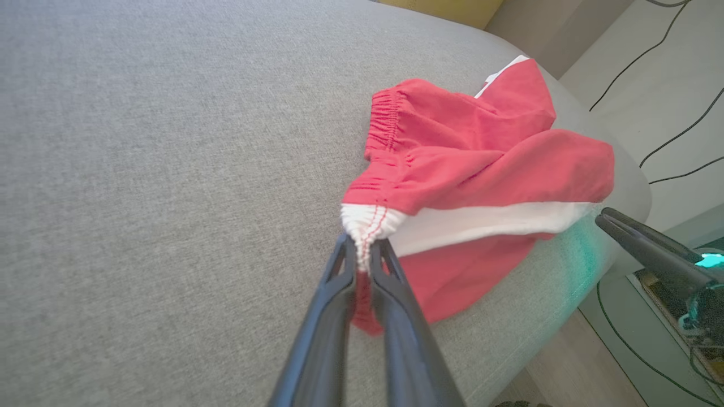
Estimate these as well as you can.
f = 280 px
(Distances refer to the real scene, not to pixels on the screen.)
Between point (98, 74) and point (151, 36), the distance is 54 millimeters.
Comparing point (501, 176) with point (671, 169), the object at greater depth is point (671, 169).
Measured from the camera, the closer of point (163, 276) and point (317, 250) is point (163, 276).
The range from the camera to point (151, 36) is 184 millimeters.
